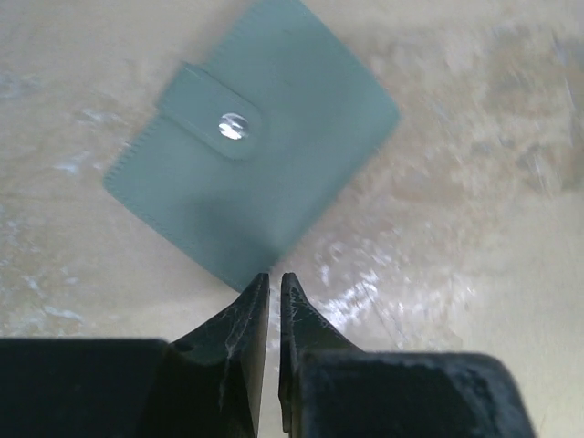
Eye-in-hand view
Estimate the true distance between pixel 429,317 and pixel 457,73. [meters]
Answer: 0.122
In this picture, how far from the camera is pixel 3,240, in meters?
Answer: 0.153
Is pixel 429,317 less than 0.08 meters out from the lens?
Answer: nope
